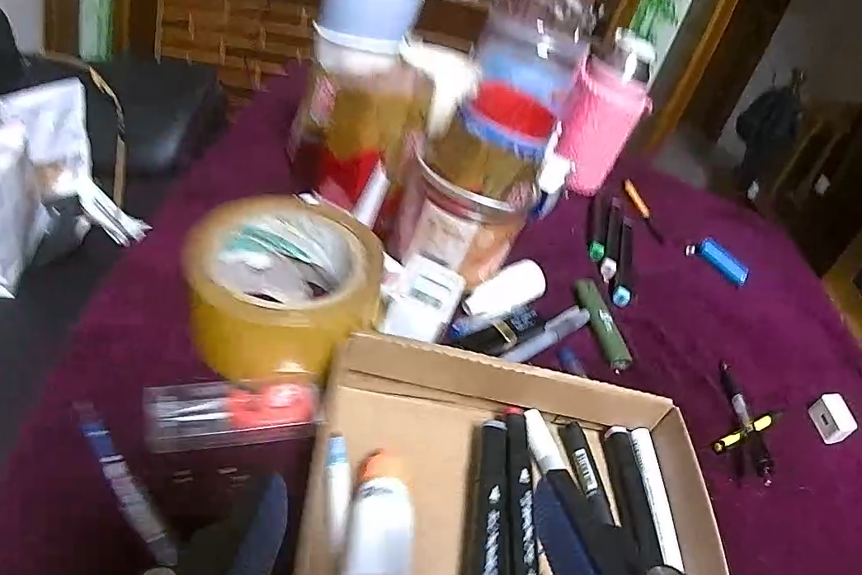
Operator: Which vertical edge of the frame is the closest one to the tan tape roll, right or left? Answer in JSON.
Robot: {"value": "left"}
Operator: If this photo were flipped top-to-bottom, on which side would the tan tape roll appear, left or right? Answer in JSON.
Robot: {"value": "left"}
